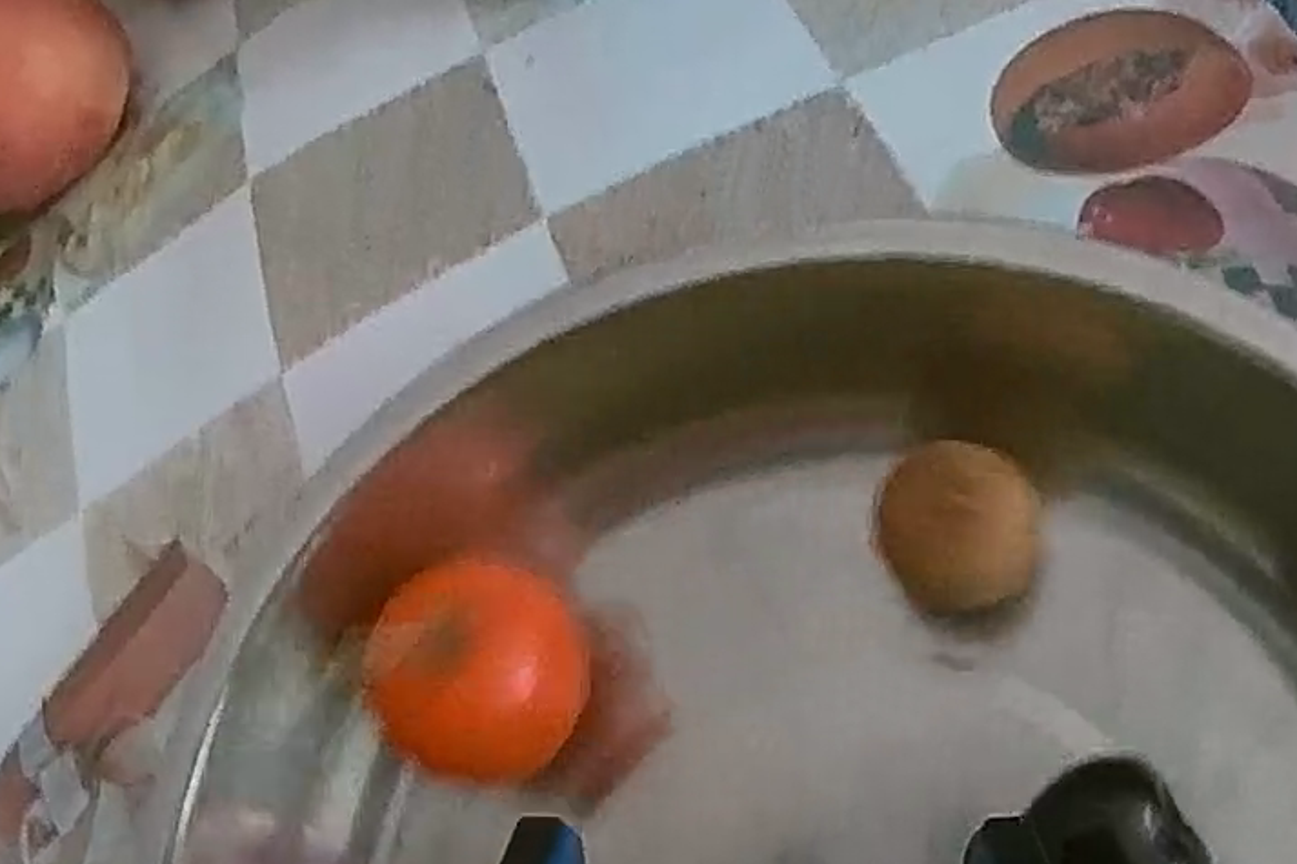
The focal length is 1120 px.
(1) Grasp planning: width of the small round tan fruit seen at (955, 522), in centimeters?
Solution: 2.6 centimeters.
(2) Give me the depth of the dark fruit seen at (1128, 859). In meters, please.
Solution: 0.136 meters.
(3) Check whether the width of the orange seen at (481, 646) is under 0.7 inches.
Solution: No.
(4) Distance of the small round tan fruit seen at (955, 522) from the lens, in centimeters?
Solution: 16.8 centimeters.
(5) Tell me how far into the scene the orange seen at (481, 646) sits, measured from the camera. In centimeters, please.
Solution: 16.2 centimeters.
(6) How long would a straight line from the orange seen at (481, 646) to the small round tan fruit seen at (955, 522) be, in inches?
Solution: 2.9 inches.
